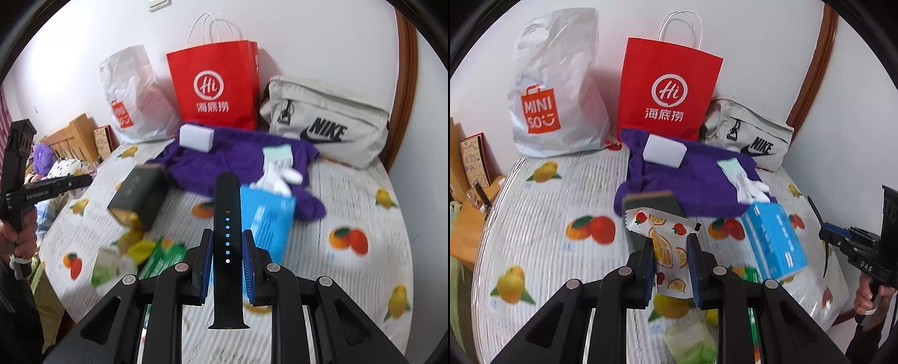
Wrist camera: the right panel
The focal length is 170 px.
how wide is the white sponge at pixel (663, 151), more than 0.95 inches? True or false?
true
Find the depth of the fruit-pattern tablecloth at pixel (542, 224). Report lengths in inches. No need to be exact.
roughly 9 inches
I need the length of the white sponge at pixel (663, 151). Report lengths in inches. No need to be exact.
roughly 3 inches
